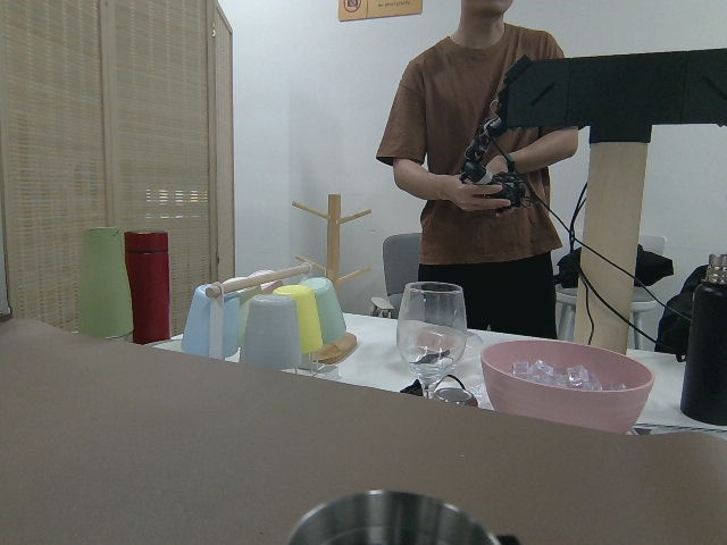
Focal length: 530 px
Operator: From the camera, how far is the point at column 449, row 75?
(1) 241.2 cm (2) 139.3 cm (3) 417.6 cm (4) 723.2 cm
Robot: 2
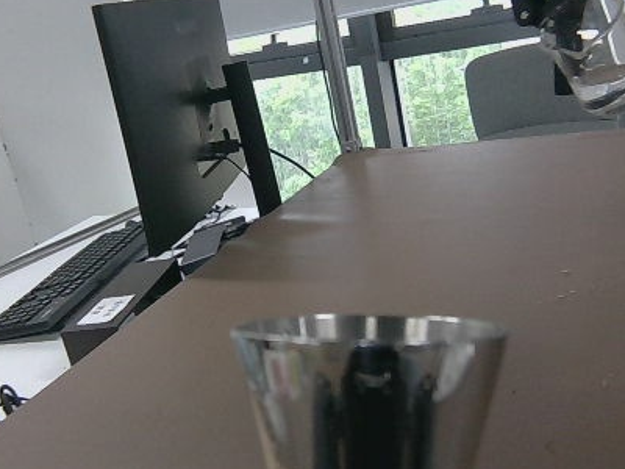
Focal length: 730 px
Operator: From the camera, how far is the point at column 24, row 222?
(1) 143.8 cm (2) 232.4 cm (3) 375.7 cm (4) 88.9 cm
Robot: 2
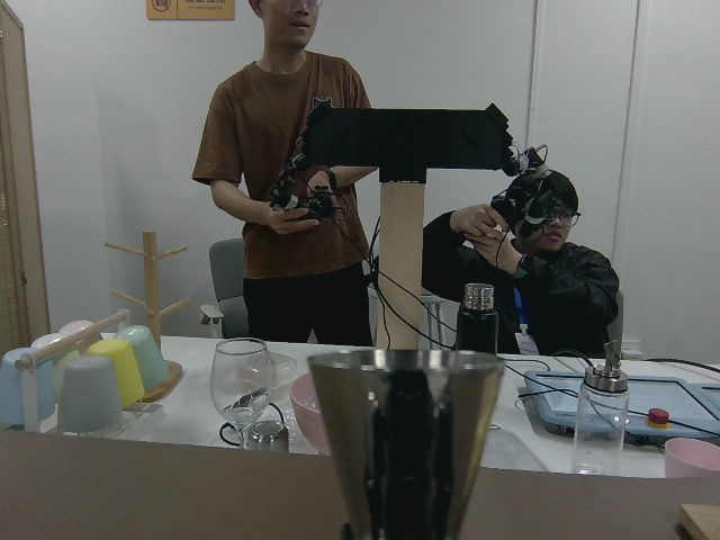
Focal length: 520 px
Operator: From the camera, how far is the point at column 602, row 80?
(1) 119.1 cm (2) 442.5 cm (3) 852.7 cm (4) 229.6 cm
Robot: 4
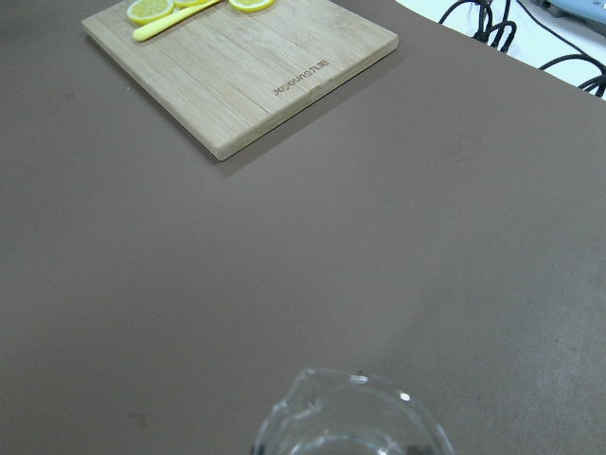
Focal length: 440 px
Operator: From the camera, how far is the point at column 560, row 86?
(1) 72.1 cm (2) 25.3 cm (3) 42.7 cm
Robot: 3
